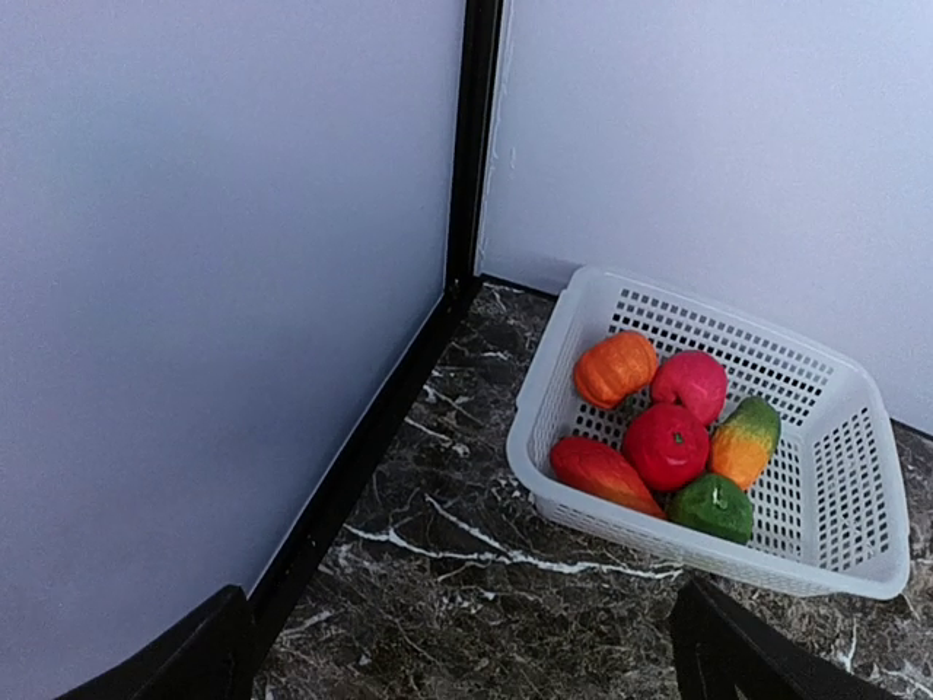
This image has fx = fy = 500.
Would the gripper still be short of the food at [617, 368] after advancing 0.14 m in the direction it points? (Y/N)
Y
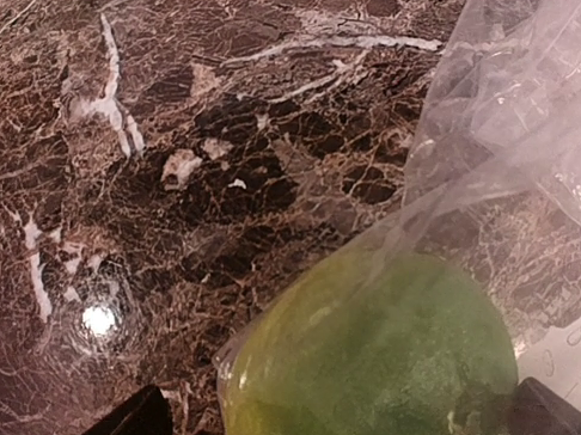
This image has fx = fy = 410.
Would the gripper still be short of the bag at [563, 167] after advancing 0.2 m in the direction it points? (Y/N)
N
